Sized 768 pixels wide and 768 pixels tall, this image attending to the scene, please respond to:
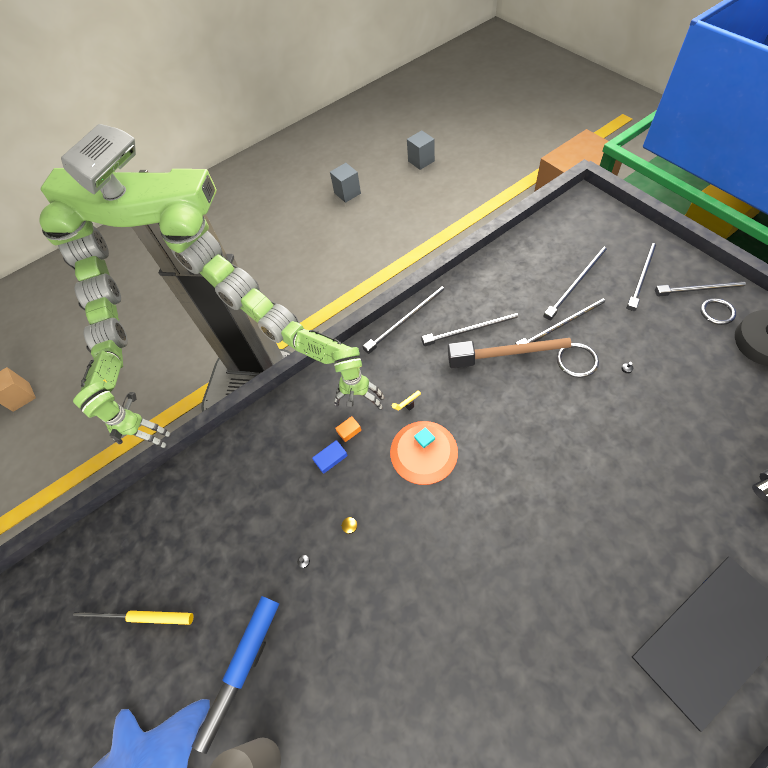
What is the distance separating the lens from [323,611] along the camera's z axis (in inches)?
55.84

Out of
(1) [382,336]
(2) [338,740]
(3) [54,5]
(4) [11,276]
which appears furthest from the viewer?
(4) [11,276]

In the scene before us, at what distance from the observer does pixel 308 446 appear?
5.503ft

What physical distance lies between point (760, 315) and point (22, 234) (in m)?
4.146

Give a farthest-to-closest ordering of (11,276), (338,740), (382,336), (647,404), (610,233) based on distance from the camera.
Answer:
1. (11,276)
2. (610,233)
3. (382,336)
4. (647,404)
5. (338,740)

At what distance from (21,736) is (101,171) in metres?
1.522

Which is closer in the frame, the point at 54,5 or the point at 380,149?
the point at 54,5

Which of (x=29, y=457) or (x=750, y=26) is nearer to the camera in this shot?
(x=750, y=26)

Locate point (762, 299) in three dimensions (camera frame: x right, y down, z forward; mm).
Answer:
(1366, -305, 1796)

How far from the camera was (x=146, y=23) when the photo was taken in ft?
9.846

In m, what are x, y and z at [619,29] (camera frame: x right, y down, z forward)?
(1.779, -2.678, 3.757)

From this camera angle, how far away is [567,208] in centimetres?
211.0

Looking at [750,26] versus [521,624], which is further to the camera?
[750,26]

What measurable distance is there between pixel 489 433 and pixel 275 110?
11.210 ft

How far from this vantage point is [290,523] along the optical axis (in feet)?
5.095

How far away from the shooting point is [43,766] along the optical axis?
1.297 meters

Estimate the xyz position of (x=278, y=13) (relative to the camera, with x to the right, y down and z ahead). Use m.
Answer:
(-0.725, -2.546, 3.418)

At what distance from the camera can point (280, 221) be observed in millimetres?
3481

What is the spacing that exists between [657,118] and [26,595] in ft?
9.532

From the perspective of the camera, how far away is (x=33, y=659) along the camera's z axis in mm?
1428

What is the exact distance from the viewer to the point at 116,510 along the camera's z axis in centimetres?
162.9

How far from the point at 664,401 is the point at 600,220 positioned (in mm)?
848

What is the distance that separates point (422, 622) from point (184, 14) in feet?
12.041
